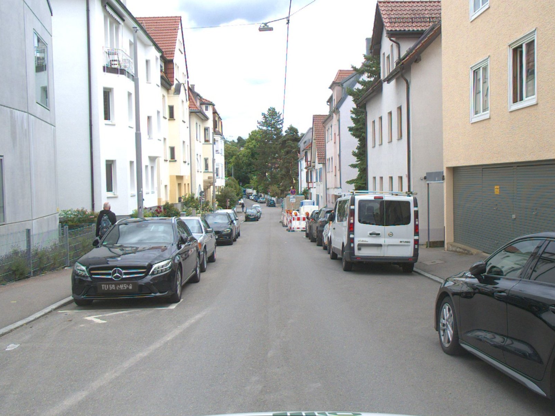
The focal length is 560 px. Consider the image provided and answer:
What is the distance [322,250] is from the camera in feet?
72.7

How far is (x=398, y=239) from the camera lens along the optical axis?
557 inches

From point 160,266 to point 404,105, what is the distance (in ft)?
54.9

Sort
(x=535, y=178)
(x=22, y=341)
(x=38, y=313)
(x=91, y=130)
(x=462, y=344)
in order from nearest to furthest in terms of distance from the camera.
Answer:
(x=462, y=344), (x=22, y=341), (x=38, y=313), (x=535, y=178), (x=91, y=130)

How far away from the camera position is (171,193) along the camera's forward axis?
45.3 m

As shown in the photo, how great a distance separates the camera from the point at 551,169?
12024 mm

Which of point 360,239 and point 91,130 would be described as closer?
point 360,239

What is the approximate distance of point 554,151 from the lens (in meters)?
11.5

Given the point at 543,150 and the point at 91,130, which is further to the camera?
the point at 91,130

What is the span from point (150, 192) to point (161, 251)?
2527 cm

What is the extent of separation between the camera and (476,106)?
1582cm

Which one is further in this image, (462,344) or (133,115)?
(133,115)

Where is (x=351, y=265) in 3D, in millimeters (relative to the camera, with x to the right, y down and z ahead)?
(1923, 1408, 14489)

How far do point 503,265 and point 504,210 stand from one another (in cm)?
979

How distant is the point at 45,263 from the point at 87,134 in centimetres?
1185

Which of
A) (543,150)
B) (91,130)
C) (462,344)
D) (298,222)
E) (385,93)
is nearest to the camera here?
(462,344)

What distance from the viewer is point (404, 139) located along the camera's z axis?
2356 cm

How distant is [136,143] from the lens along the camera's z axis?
28111 mm

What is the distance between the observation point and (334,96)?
49.4m

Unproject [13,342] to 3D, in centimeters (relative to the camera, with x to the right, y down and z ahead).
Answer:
(-340, 165, 729)

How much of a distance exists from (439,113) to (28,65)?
14.9 meters

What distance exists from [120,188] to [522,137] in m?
18.5

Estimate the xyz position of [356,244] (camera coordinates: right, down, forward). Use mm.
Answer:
(1998, 883, 14077)
